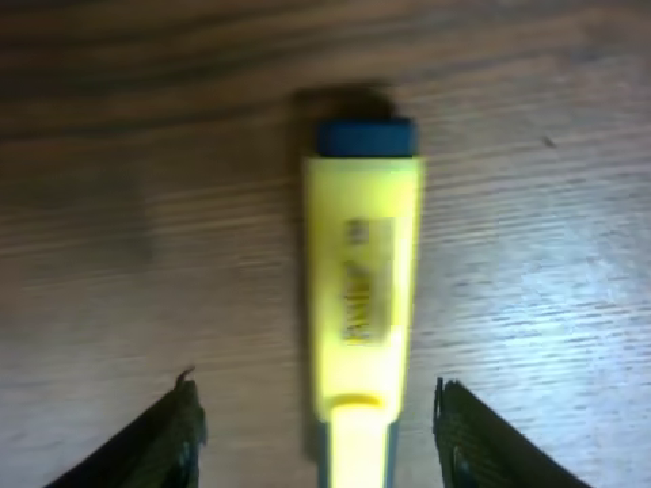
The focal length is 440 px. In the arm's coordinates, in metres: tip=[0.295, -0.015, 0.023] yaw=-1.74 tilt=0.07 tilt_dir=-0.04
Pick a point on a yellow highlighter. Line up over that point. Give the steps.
Yellow highlighter: at (358, 298)
Spot straight below the gripper: (322, 348)
Gap right in the picture ≈ 0.010 m
Gap up in the picture ≈ 0.015 m
Picture right, in the arm's axes = (cos(yaw), sin(yaw)) = (cos(-1.74), sin(-1.74)) = (-0.168, -0.986)
Picture up, in the arm's axes = (-sin(yaw), cos(yaw)) = (0.986, -0.168)
Move = gap right × picture right + gap up × picture up = 0.010 × (-0.168, -0.986) + 0.015 × (0.986, -0.168) = (0.013, -0.012) m
Target = tip + move = (0.295, -0.015) + (0.013, -0.012) = (0.308, -0.027) m
Length of the move = √(0.013² + (-0.012)²) = 0.018 m
Lined up already (within 0.02 m)? 0.018 < 0.02, so yes
